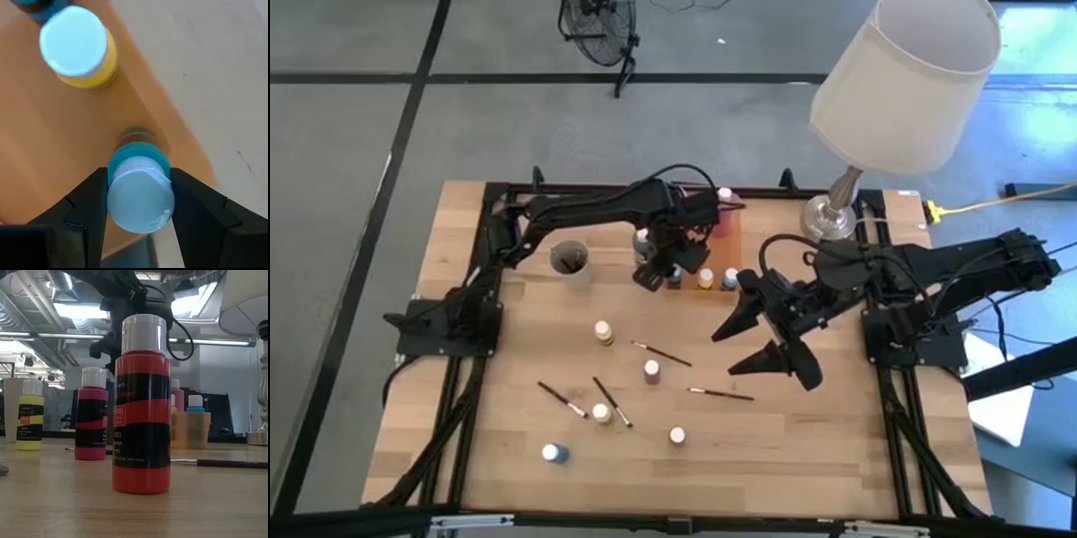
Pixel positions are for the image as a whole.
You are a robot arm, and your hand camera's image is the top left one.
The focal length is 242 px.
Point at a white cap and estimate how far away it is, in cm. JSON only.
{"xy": [76, 46], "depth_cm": 9.4}
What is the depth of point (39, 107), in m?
0.200
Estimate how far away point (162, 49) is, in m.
0.189
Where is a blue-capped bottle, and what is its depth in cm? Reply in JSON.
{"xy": [140, 193], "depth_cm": 9.2}
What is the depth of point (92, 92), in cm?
19.7
